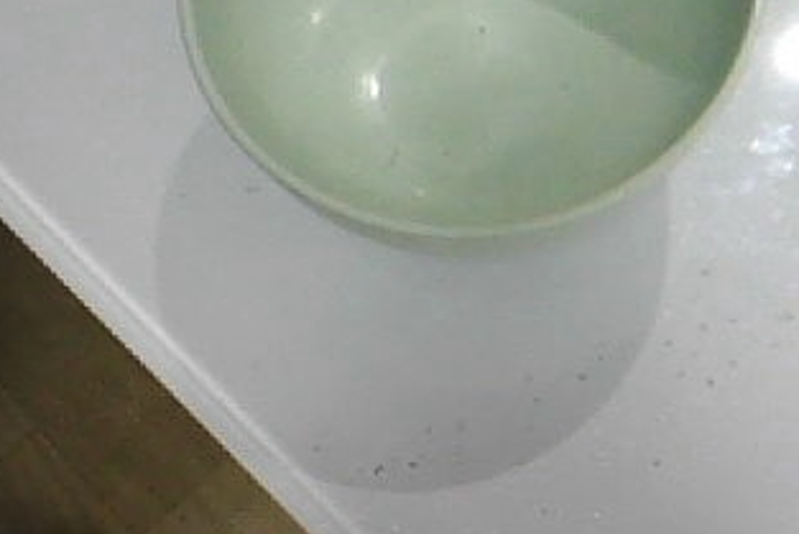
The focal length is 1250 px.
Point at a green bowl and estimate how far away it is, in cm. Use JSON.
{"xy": [463, 19], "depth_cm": 33.5}
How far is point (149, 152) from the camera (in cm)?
35.4
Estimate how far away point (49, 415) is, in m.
1.24
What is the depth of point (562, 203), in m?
0.31
